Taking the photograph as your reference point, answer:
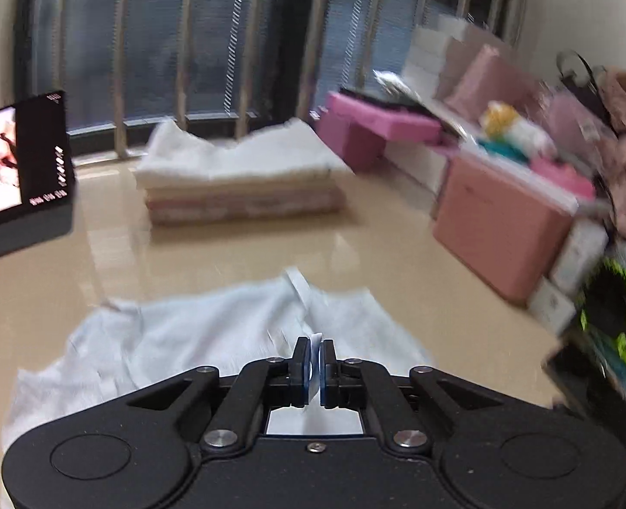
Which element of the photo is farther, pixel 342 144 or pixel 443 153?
pixel 342 144

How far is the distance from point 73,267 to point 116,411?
1.058ft

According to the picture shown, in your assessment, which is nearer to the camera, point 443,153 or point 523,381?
point 523,381

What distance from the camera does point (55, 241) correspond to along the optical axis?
0.32 m

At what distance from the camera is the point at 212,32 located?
50.5 cm

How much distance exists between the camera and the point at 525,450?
4.5 centimetres

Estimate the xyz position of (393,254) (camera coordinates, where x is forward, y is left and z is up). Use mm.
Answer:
(393, -101, 1)

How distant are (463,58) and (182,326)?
2.114ft

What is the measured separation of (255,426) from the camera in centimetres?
6.5

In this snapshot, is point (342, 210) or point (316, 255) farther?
point (342, 210)

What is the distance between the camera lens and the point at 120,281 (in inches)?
11.31

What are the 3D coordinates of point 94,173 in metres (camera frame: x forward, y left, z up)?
(0.498, 0.417, 0.159)

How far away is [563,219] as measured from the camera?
267 millimetres

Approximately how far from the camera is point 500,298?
1.134 ft

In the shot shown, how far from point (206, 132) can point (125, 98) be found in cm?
20.2

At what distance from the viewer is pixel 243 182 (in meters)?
0.38

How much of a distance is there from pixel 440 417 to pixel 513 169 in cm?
36.2

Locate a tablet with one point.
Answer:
(10, 173)
